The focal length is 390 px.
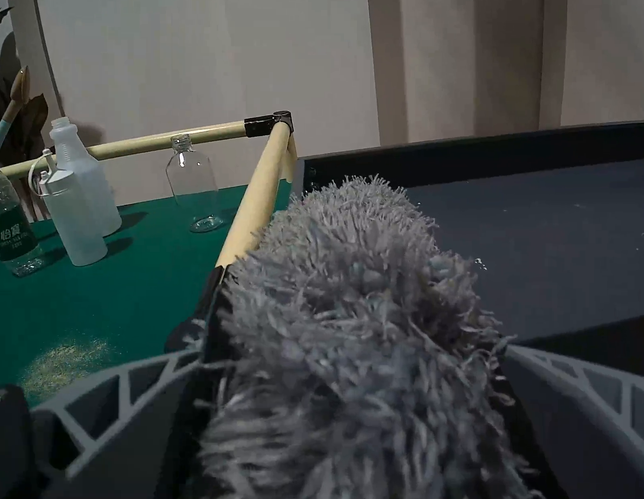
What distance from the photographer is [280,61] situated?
1376 mm

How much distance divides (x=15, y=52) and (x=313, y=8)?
1109mm

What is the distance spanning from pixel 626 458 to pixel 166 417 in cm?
9.0

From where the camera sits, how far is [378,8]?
1.471 metres

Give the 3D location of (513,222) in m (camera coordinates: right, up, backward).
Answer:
(0.196, 0.027, -0.382)

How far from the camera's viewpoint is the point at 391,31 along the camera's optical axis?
1.513 m

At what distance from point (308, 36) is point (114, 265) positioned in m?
1.140

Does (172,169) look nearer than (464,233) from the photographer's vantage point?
No

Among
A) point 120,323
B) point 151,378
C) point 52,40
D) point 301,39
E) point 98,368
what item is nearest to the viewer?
point 151,378

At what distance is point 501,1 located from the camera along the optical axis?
145.4cm

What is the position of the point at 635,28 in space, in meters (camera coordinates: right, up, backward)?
(1.306, 0.941, -1.322)

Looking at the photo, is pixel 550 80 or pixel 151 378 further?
pixel 550 80

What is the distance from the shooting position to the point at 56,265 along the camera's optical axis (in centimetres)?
56.5

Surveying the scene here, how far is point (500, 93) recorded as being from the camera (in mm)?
1635

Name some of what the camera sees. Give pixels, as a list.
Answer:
- duster (348, 241)

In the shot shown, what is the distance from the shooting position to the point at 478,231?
378 mm

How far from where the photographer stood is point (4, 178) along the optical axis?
51.6cm

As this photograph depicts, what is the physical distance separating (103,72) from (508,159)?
166.2 centimetres
